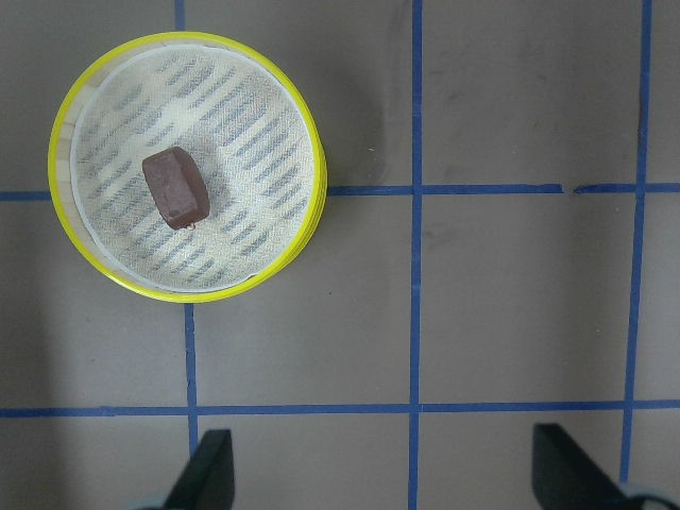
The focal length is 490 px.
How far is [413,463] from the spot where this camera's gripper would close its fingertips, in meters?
0.429

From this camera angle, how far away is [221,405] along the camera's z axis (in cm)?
53.8

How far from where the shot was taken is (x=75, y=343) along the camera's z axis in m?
0.530

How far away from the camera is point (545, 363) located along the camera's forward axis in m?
0.535

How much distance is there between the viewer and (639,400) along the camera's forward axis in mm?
539

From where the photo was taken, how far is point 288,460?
1.789ft

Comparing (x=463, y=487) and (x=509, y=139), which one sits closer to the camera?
(x=509, y=139)

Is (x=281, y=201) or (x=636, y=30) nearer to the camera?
(x=281, y=201)

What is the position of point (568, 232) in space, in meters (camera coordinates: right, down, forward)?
(0.236, -0.021, 0.520)

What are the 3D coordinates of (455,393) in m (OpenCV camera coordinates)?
(0.119, 0.156, 0.538)

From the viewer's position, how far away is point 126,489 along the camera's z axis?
54.9 cm

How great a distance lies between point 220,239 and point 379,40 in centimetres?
25.8

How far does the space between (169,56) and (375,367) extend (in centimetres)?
36.1

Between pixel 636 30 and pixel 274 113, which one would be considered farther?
pixel 636 30

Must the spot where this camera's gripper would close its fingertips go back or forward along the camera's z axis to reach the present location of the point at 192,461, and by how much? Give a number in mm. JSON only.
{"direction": "back", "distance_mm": 36}

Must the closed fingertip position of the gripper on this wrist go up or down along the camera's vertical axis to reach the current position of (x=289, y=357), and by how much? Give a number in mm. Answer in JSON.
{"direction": "down", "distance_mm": 55}

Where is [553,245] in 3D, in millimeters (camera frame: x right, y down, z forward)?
(219, -6, 521)

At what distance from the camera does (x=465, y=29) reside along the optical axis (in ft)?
1.631

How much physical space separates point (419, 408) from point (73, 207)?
39.5cm

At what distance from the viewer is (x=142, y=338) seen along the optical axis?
0.530 m

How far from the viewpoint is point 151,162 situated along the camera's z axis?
15.59 inches

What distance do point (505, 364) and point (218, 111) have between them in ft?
1.281

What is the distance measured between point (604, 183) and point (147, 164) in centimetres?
44.7

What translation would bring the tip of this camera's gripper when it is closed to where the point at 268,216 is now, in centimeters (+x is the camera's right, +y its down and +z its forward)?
(-7.9, -9.1, 27.1)

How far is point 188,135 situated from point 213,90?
4.3 centimetres
